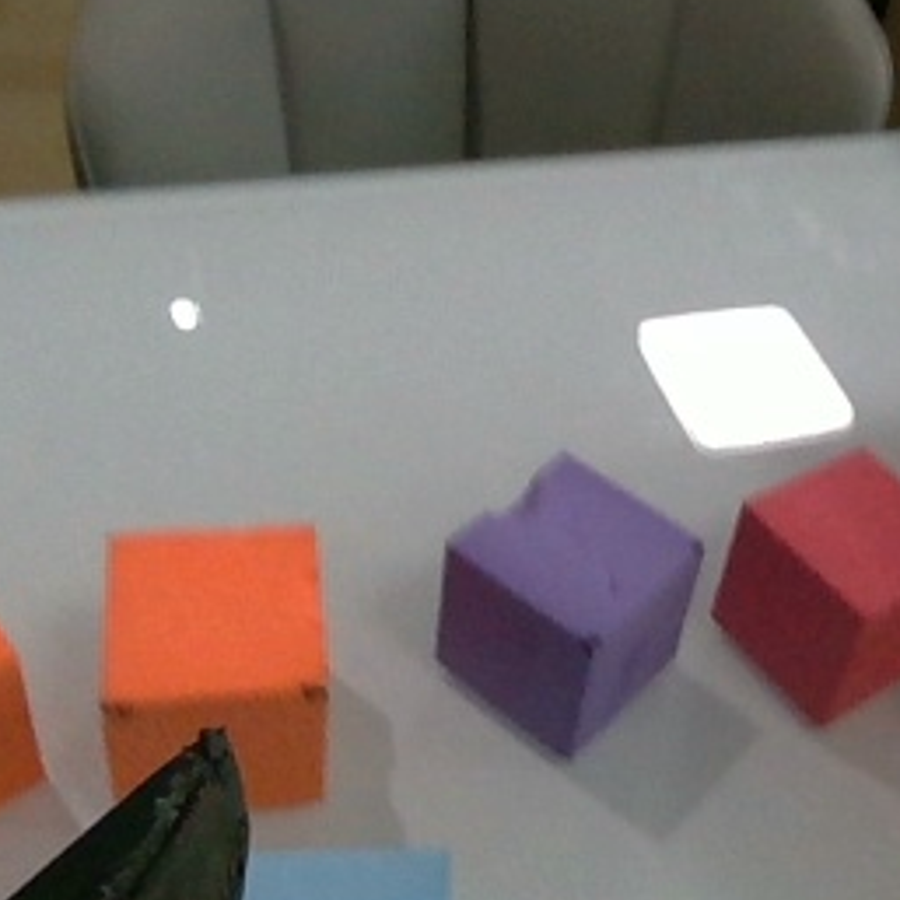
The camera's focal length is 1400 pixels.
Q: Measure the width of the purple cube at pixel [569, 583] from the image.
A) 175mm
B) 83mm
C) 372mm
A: B) 83mm
